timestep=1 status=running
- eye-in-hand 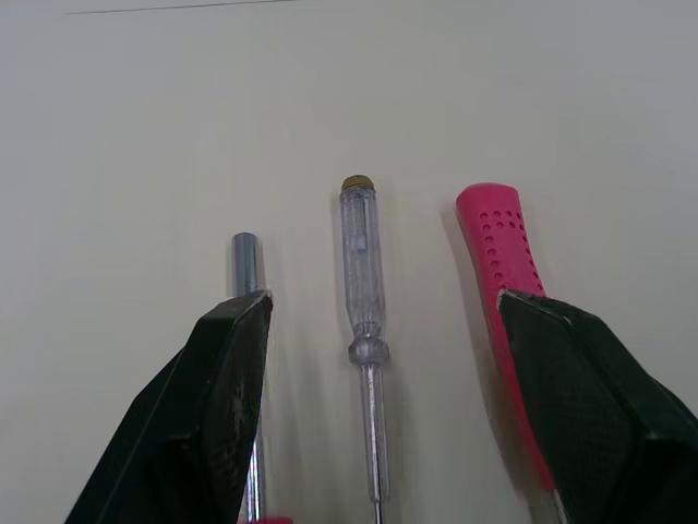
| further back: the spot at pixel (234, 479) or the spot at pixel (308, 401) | The spot at pixel (308, 401) |
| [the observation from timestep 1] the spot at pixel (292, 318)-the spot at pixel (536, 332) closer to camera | The spot at pixel (536, 332) |
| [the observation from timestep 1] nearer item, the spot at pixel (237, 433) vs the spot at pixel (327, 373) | The spot at pixel (237, 433) |
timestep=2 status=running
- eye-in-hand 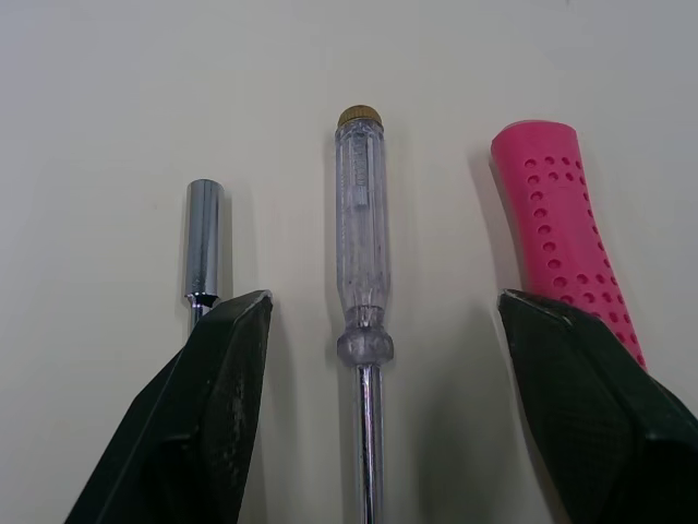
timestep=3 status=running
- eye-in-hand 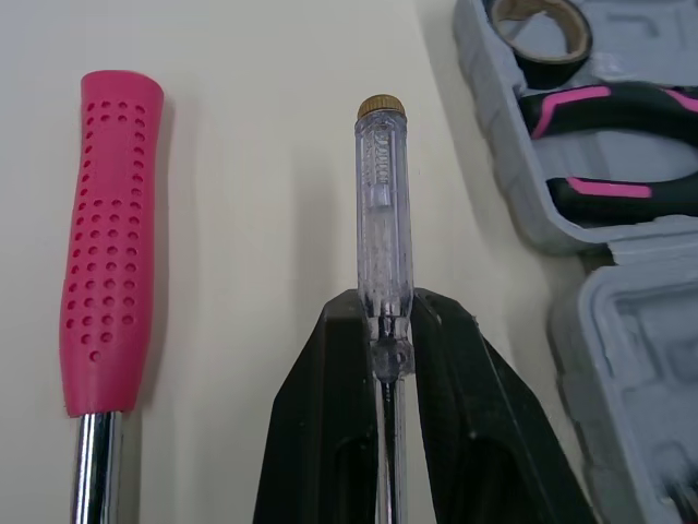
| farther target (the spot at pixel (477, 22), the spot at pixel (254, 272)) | The spot at pixel (477, 22) |
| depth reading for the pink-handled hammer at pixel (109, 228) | 0.12 m |
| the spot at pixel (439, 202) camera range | 0.15 m |
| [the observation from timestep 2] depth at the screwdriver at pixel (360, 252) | 0.10 m |
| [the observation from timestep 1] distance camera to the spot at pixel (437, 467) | 0.12 m |
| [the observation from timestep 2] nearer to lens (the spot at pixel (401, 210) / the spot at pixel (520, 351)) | The spot at pixel (520, 351) |
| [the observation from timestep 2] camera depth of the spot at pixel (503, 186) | 0.12 m |
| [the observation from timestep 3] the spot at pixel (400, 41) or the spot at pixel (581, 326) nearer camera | The spot at pixel (581, 326) |
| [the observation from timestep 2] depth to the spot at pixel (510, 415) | 0.10 m |
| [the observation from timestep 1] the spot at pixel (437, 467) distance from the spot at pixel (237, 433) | 0.07 m |
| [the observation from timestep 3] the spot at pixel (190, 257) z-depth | 0.13 m |
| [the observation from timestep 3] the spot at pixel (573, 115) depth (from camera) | 0.15 m |
